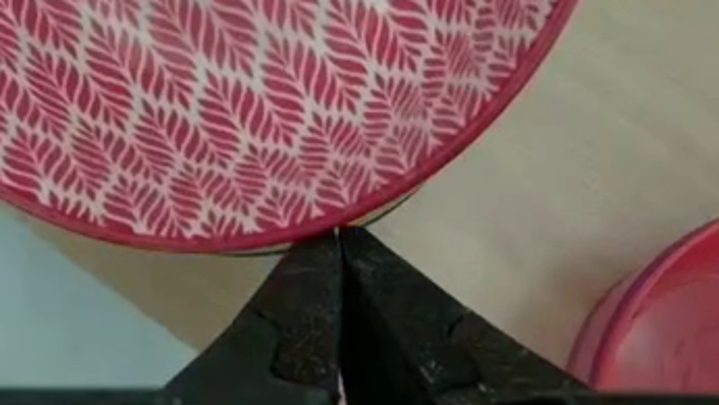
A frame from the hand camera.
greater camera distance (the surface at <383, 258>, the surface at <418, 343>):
the surface at <383, 258>
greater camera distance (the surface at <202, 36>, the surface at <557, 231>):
the surface at <557, 231>
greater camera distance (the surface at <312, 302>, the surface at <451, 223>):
the surface at <451, 223>
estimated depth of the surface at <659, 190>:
9 inches
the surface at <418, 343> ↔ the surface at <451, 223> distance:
6 inches
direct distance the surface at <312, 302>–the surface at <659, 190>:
7 inches
